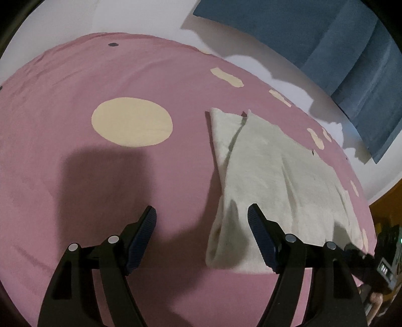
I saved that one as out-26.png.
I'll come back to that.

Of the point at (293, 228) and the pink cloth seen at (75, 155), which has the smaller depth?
The pink cloth seen at (75, 155).
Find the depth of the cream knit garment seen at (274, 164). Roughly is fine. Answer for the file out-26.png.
About 8 inches.
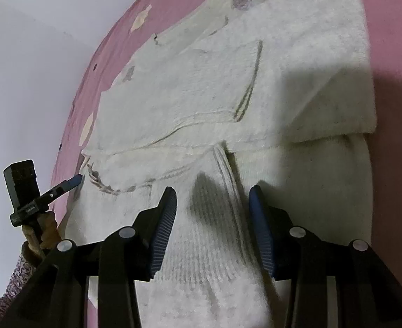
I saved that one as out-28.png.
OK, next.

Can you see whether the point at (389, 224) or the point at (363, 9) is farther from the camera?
The point at (363, 9).
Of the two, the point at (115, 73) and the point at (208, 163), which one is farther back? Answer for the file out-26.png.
The point at (115, 73).
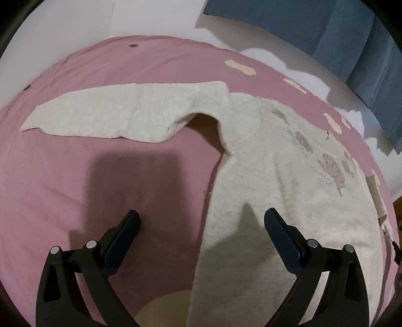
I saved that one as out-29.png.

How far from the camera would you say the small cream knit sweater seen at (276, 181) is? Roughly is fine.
About 6 inches.
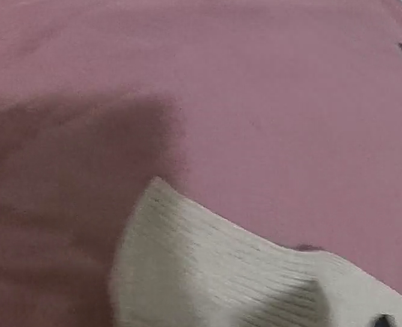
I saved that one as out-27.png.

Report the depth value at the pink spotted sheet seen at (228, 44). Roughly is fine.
About 8 inches.
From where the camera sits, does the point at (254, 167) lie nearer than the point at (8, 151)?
Nope.
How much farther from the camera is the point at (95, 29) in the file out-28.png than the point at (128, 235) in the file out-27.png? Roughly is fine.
30 inches.
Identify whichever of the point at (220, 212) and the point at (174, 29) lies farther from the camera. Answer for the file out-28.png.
The point at (174, 29).
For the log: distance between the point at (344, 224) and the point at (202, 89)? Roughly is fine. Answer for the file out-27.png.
About 4 inches.
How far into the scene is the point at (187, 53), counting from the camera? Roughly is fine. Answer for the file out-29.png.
About 14 inches.
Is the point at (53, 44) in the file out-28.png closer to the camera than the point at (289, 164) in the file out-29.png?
Nope.
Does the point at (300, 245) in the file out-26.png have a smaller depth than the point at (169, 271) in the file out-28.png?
Yep.
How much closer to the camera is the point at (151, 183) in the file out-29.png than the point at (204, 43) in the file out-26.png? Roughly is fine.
15 inches.
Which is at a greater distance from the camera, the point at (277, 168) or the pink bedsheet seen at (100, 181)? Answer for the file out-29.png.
The point at (277, 168).
